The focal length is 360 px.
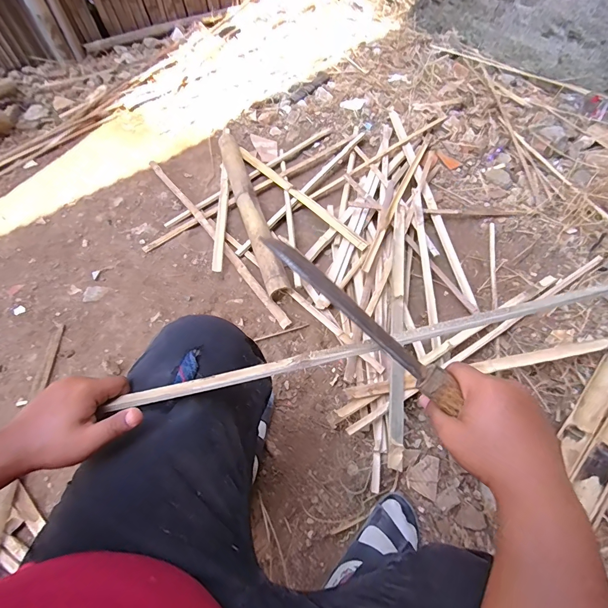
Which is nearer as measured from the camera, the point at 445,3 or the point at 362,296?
the point at 362,296

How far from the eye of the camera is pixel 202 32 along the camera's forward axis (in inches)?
80.76

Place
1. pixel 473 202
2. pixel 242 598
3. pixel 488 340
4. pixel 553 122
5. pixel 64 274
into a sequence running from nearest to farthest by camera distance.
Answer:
pixel 242 598
pixel 488 340
pixel 64 274
pixel 473 202
pixel 553 122

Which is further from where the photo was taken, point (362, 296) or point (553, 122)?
point (553, 122)

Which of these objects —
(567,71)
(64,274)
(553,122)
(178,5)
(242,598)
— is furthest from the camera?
(178,5)

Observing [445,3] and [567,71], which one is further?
[445,3]

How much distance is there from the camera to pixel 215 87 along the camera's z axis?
5.618 feet

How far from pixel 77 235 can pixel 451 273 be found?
47.91 inches

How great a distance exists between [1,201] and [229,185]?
863mm

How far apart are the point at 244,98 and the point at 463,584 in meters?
1.79

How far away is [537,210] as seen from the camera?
118.2 cm

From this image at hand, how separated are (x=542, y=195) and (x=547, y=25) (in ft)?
3.15

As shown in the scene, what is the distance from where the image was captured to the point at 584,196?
1155 millimetres

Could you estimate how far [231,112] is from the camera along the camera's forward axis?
1560 mm

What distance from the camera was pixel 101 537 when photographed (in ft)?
1.21

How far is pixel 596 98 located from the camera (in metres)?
1.51

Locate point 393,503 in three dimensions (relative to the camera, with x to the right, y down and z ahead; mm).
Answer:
(178, 397, 709)

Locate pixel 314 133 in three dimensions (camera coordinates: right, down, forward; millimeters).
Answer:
(42, -703, 1470)

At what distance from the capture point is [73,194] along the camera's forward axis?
4.664 feet

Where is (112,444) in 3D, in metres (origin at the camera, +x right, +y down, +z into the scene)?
(-0.206, 0.151, 0.384)

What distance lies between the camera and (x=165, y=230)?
1180 millimetres

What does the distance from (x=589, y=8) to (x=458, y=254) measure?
4.205 feet

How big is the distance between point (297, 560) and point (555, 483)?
583mm
